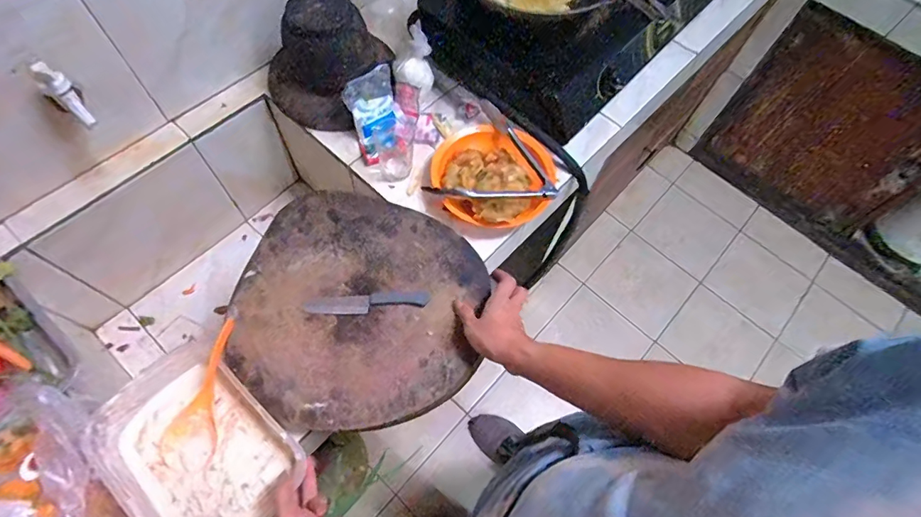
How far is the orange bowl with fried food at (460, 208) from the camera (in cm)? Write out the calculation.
Edges: (429, 177), (557, 177)
Physical size ≈ 21.7 cm
Size in pixels = 557 - 429 = 128 px
Focal length ≈ 460 px
Distance from the camera = focal length × physical size / size in pixels = 460 × 21.7 / 128 = 78.0 cm
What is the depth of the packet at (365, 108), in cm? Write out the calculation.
Edges: (349, 82), (377, 157)
Physical size ≈ 14.0 cm
Size in pixels = √((377 - 349)² + (157 - 82)²) = 80 px
Distance from the camera = focal length × physical size / size in pixels = 460 × 14.0 / 80 = 80.5 cm
